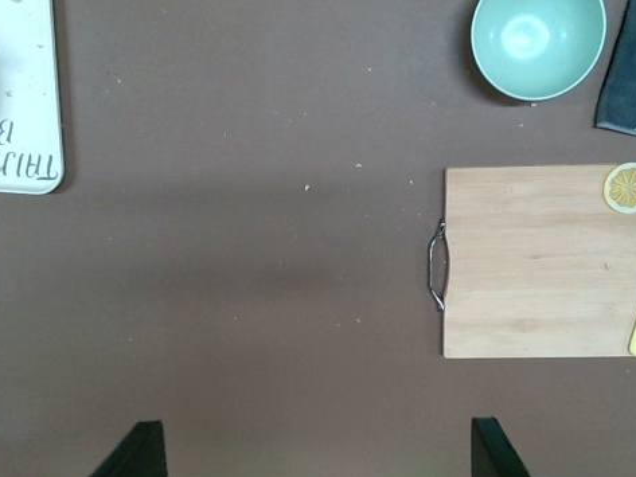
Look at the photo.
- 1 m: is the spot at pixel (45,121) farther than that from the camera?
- No.
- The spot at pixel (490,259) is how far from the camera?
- 0.601 m.
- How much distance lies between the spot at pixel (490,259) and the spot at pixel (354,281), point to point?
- 0.164 m.
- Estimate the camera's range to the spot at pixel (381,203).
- 0.611 m.
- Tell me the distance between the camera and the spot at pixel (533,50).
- 0.541 m.
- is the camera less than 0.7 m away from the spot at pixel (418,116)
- Yes.
